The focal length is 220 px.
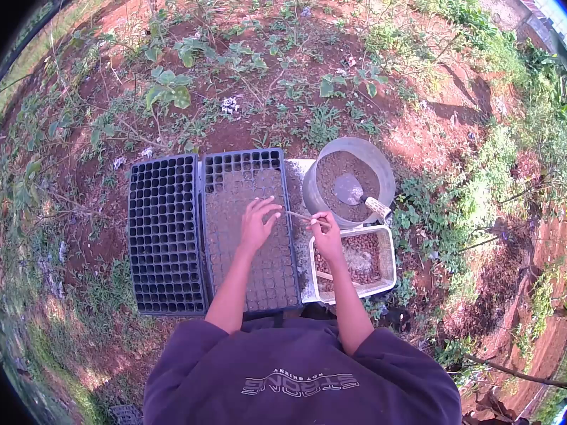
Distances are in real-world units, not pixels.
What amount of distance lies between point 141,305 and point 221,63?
0.874 metres

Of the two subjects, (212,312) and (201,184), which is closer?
(212,312)

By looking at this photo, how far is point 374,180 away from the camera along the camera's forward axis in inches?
25.48

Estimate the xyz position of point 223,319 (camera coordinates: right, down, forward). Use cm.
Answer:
(-11.8, 20.3, 36.8)

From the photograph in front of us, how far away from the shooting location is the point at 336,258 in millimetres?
486

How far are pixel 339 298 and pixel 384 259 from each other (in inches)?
13.14

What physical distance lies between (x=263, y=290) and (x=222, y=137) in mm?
1224

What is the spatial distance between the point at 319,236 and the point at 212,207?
35.5 cm

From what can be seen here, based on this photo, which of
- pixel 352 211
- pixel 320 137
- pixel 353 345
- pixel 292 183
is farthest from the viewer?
pixel 320 137

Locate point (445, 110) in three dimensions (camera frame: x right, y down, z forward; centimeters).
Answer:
(200.1, -129.4, 193.1)

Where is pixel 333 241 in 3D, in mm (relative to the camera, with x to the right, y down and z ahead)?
(119, 69, 502)

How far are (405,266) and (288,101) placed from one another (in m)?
1.579

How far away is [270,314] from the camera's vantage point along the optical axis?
634 millimetres

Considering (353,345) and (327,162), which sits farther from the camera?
(327,162)

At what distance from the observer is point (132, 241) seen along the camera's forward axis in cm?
61.4

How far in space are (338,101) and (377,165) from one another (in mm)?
1284

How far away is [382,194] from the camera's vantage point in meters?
0.617

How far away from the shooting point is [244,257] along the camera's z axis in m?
0.493

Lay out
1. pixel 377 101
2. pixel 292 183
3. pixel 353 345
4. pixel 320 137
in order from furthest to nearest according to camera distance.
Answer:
pixel 377 101 > pixel 320 137 > pixel 292 183 > pixel 353 345

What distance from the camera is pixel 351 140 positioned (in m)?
0.592

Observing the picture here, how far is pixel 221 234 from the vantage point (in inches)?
25.73

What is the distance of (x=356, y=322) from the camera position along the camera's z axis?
39.5 centimetres

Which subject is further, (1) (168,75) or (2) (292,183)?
(2) (292,183)
